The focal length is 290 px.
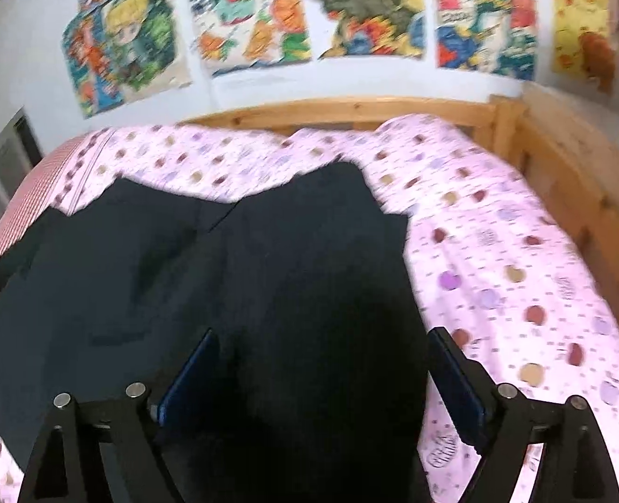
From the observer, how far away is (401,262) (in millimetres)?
157

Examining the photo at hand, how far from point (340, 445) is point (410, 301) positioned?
0.078m

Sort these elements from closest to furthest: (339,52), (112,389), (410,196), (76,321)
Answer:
(112,389), (76,321), (410,196), (339,52)

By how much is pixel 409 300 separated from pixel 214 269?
0.112 metres

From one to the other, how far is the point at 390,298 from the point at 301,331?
0.155ft

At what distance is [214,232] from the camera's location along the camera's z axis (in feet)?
0.635

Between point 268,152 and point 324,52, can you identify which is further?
point 324,52

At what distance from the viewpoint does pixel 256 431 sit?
0.339 ft

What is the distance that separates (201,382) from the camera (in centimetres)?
9.1

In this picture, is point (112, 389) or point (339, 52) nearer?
point (112, 389)

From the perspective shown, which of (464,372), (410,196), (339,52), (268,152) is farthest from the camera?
(339,52)

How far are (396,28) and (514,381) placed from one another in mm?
637

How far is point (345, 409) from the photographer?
0.353ft

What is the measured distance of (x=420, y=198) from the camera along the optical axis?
290 millimetres

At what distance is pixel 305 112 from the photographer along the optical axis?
1.885 feet

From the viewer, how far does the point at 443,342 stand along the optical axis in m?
0.092

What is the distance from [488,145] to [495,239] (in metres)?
0.428

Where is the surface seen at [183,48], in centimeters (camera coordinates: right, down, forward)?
(-31.7, -50.4, 53.9)

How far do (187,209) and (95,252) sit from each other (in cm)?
8.2

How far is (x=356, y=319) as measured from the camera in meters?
0.135

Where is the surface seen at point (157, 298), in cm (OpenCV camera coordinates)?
(-8.8, 2.7, 14.9)

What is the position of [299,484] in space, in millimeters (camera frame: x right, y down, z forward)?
(-5, 92, 87)

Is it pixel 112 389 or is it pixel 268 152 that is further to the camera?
pixel 268 152
